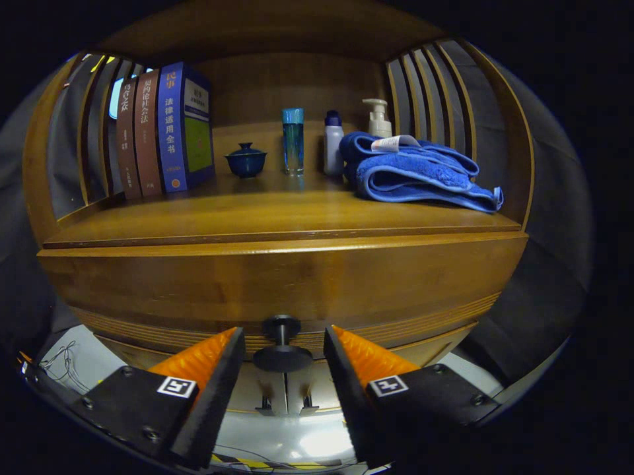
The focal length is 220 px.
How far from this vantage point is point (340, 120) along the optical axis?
1.233 ft

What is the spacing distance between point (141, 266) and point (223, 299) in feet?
0.21

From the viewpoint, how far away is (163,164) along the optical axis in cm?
26.1

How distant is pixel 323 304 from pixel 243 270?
2.37 inches

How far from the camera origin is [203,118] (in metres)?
0.34

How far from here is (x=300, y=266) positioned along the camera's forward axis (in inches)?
4.91

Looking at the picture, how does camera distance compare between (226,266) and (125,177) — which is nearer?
(226,266)

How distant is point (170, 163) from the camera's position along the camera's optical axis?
0.27m

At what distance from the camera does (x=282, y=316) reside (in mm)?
140

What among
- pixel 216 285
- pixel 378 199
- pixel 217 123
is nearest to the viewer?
pixel 216 285

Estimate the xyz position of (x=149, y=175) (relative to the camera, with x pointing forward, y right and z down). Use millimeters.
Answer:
(259, -264, -121)

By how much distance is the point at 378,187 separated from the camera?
0.21m

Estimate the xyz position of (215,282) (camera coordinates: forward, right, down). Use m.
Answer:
(0.121, -0.062, 0.032)

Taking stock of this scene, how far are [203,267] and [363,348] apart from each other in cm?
10.9

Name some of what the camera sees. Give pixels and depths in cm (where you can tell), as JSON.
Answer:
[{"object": "wooden countertop", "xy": [267, 218]}, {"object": "dark round drawer knob", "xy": [282, 357], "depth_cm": 11.3}]

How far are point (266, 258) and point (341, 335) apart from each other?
7.4cm

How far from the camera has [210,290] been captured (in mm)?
123

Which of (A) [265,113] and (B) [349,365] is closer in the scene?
(B) [349,365]
